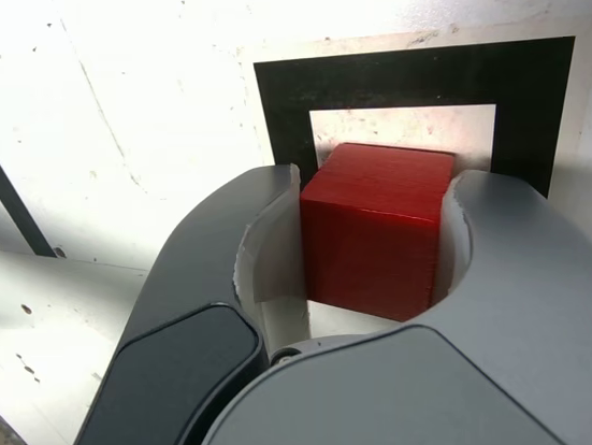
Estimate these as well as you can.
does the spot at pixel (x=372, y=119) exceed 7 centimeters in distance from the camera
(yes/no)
yes
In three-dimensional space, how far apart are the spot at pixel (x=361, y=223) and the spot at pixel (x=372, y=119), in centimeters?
Straight line: 4.6 centimeters.
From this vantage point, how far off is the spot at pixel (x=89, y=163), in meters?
It's about 0.207 meters away.
